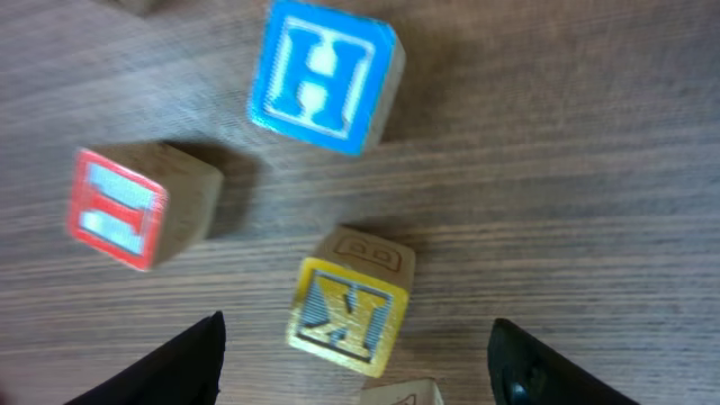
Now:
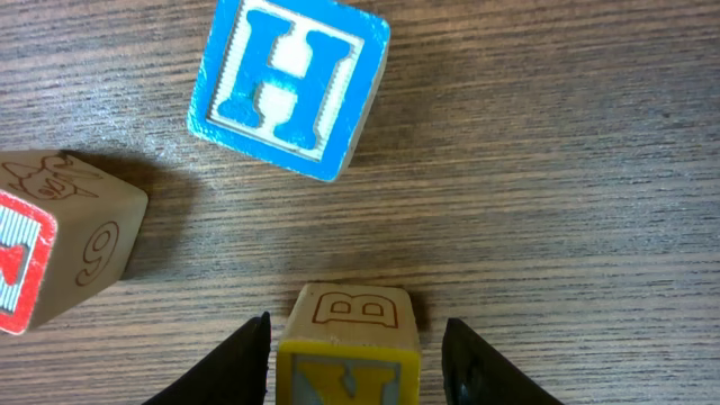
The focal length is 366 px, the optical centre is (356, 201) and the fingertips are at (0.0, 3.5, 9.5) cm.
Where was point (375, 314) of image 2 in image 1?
[383, 259]
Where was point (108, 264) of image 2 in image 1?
[196, 226]
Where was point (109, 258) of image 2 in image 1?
[197, 220]
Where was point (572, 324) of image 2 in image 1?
[581, 278]
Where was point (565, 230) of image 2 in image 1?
[572, 194]
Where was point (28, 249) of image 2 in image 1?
[147, 210]
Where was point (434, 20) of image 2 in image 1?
[447, 16]
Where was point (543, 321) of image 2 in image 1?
[554, 275]
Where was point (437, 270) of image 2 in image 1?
[455, 230]
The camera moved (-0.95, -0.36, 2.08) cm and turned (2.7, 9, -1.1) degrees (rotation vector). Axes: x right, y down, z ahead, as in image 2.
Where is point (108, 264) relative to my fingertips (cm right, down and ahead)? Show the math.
In image 1: (196, 226)
Lens distortion: small
Corrected for the turn = (196, 226) rotated by (-2.7, -9, 1.1) degrees = (120, 242)
Parallax in y = 242 - 264 = -22 px
Pixels from centre = 242 - 201 = 41 px
Depth = (focal length * move down - pixels from centre * move ahead) / parallax = (366 * (-0.36) - 41 * 2.08) / (-22) = (-131.76 - 85.28) / (-22) = -217.04 / (-22) = 9.9 cm
Right of the camera = (x - centre x) * depth / focal length = (108 - 356) * 9.9 / 366 = -6.7 cm
Down from the camera = (y - centre y) * depth / focal length = (264 - 201) * 9.9 / 366 = 1.7 cm
Offset = (right, down, depth) - fingertips = (-6.7, 1.7, 9.9) - (0.0, 3.5, 9.5) = (-6.7, -1.8, 0.4) cm
Would closing now pinch that exact spot? no
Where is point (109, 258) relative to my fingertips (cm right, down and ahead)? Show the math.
In image 1: (197, 220)
Lens distortion: small
Corrected for the turn = (197, 220) rotated by (-2.7, -9, 1.1) degrees = (122, 236)
Parallax in y = 236 - 258 = -22 px
Pixels from centre = 236 - 201 = 35 px
Depth = (focal length * move down - pixels from centre * move ahead) / parallax = (366 * (-0.36) - 35 * 2.08) / (-22) = (-131.76 - 72.8) / (-22) = -204.56 / (-22) = 9.3 cm
Right of the camera = (x - centre x) * depth / focal length = (109 - 356) * 9.3 / 366 = -6.3 cm
Down from the camera = (y - centre y) * depth / focal length = (258 - 201) * 9.3 / 366 = 1.4 cm
Offset = (right, down, depth) - fingertips = (-6.3, 1.4, 9.3) - (0.0, 3.5, 9.5) = (-6.3, -2.1, -0.2) cm
Would closing now pinch that exact spot? no
